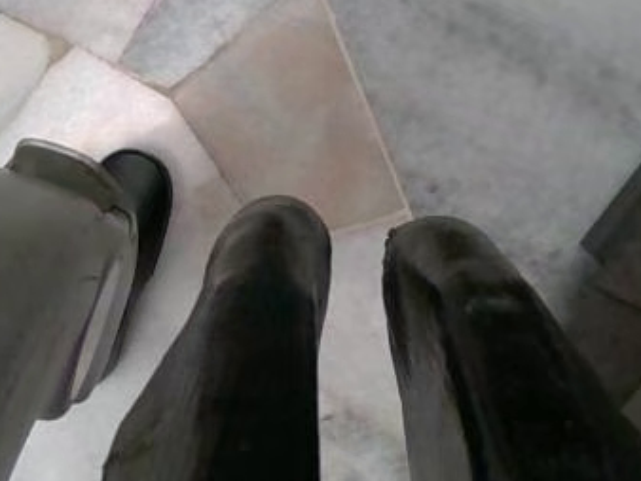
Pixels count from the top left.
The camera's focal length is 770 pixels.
> Is it the spot at pixel (361, 59) or the spot at pixel (624, 445) that's closer to the camera? Tell me briefly.
Pretty sure it's the spot at pixel (624, 445).
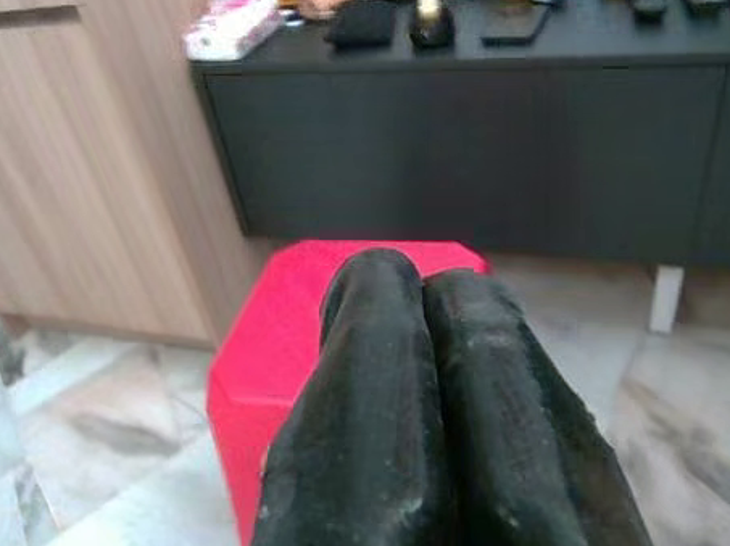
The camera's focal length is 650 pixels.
> Is it the spot at pixel (141, 377) or the spot at pixel (661, 206) that's closer to the camera? Tell me briefly.
Pretty sure it's the spot at pixel (661, 206).
